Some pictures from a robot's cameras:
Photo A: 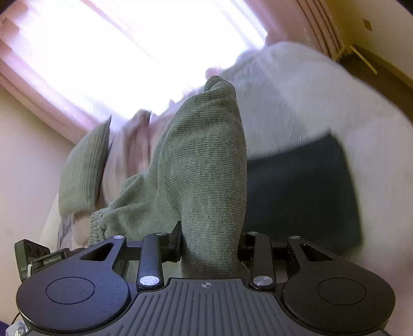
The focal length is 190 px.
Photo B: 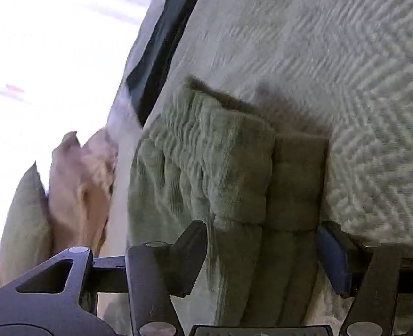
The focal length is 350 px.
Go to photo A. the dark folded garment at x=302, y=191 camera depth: 28.1 cm
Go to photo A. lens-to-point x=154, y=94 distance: 141.5 cm
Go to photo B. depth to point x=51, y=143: 188.6 cm
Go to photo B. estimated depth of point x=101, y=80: 184.3 cm
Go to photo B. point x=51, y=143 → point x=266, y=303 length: 199.0 cm
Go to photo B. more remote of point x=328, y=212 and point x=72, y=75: point x=72, y=75
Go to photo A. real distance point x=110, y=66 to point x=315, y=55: 142.3 cm
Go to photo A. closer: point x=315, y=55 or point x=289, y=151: point x=289, y=151
